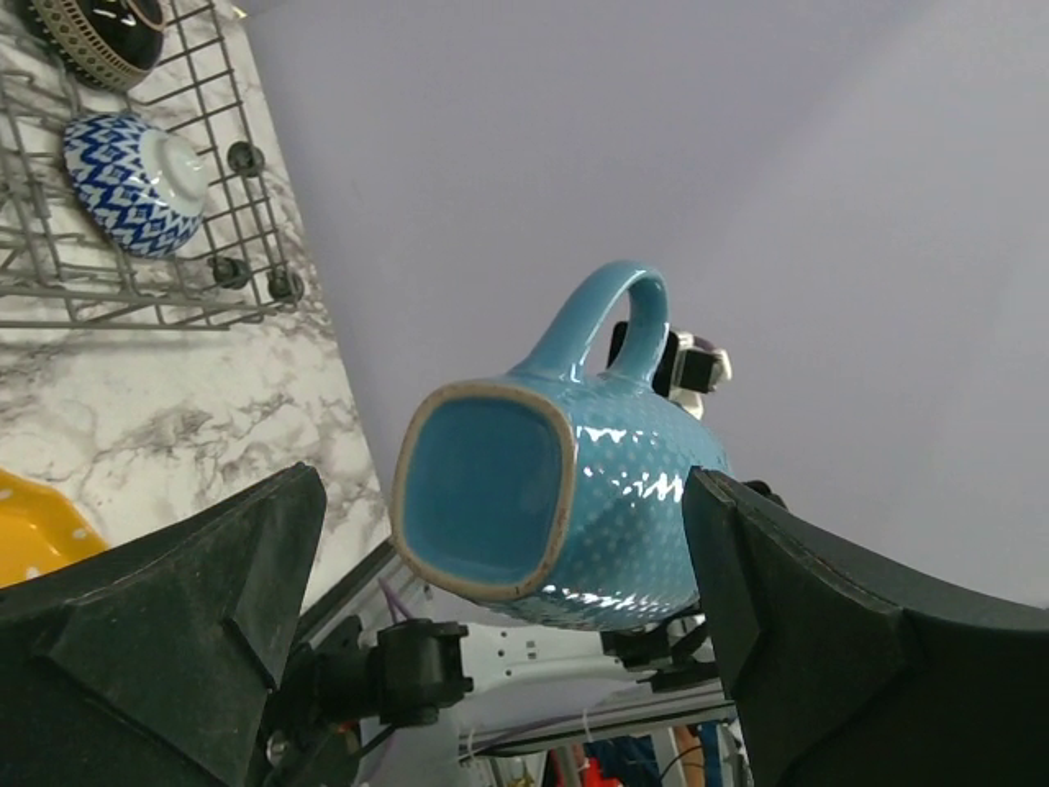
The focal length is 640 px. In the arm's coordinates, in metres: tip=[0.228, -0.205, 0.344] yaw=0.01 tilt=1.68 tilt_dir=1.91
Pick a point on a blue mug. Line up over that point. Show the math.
Blue mug: pixel (541, 476)
Spot straight below the gripper: (501, 482)
Gap right in the image ≈ 0.000 m
Gap up in the image ≈ -0.002 m
Image right, in the arm's axes = (cos(yaw), sin(yaw)) = (cos(0.01), sin(0.01)) = (1.000, 0.010)
Image up, in the arm's axes = (-sin(yaw), cos(yaw)) = (-0.010, 1.000)
Move = gap right · image right + gap up · image up = 0.000 · (1.000, 0.010) + (-0.002) · (-0.010, 1.000) = (0.000, -0.002) m
Goal = tip + move = (0.228, -0.205) + (0.000, -0.002) = (0.228, -0.207) m
Distance to move = √(0.000² + (-0.002)²) = 0.002 m
Lined up before moving (within 0.02 m)? 0.002 < 0.02, so yes
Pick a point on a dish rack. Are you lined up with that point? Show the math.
Dish rack: pixel (68, 277)
Spot straight below the gripper: (501, 482)
Gap right in the image ≈ -0.049 m
Gap up in the image ≈ 0.310 m
Image right, in the arm's axes = (cos(yaw), sin(yaw)) = (cos(0.01), sin(0.01)) = (1.000, 0.010)
Image up, in the arm's axes = (-sin(yaw), cos(yaw)) = (-0.010, 1.000)
Move = gap right · image right + gap up · image up = -0.049 · (1.000, 0.010) + 0.310 · (-0.010, 1.000) = (-0.052, 0.310) m
Goal = tip + move = (0.228, -0.205) + (-0.052, 0.310) = (0.176, 0.105) m
Distance to move = √((-0.052)² + 0.310²) = 0.314 m
Lined up (within 0.02 m)? 0.314 ≥ 0.02, so no
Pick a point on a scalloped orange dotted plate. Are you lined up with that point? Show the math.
Scalloped orange dotted plate: pixel (45, 533)
Spot straight below the gripper: (501, 482)
Gap right in the image ≈ 0.051 m (as if seen from straight overhead; perspective puts the point's pixel left of the landing spot)
Gap up in the image ≈ 0.142 m (as if seen from straight overhead; perspective puts the point's pixel below the landing spot)
Image right, in the arm's axes = (cos(yaw), sin(yaw)) = (cos(0.01), sin(0.01)) = (1.000, 0.010)
Image up, in the arm's axes = (-sin(yaw), cos(yaw)) = (-0.010, 1.000)
Move = gap right · image right + gap up · image up = 0.051 · (1.000, 0.010) + 0.142 · (-0.010, 1.000) = (0.050, 0.143) m
Goal = tip + move = (0.228, -0.205) + (0.050, 0.143) = (0.278, -0.062) m
Distance to move = √(0.050² + 0.143²) = 0.151 m
Lined up (within 0.02 m)? 0.151 ≥ 0.02, so no
